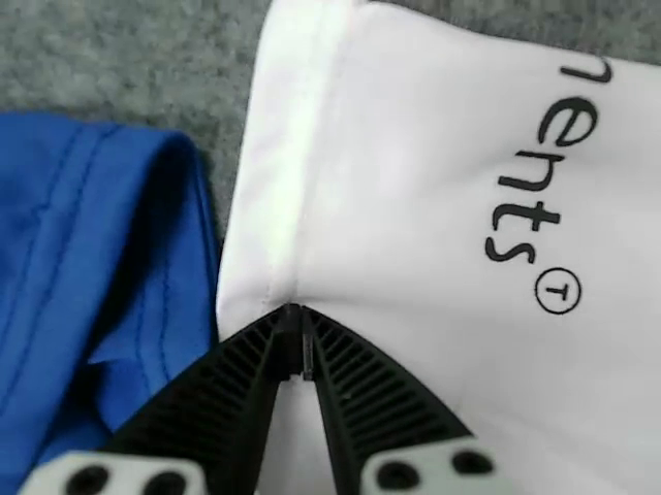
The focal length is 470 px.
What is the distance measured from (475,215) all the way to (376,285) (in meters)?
0.030

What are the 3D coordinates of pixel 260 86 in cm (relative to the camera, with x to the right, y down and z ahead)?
(-1.4, -3.7, 11.2)

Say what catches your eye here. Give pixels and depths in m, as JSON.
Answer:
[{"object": "blue shirt", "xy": [92, 259], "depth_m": 0.097}]

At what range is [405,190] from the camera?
11.6 cm

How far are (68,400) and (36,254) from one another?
3.8 cm

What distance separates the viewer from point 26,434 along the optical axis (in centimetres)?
10.1

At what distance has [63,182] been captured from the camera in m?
0.095

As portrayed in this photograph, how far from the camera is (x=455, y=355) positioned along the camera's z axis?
4.81 inches

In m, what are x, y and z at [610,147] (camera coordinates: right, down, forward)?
(0.072, -0.023, 0.116)

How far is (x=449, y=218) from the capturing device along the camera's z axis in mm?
117

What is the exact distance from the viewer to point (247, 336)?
109 millimetres

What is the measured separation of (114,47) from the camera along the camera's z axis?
111mm

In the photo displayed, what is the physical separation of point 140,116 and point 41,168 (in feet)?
0.091

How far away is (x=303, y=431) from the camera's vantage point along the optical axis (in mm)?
124

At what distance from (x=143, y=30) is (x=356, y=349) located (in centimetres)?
8.9
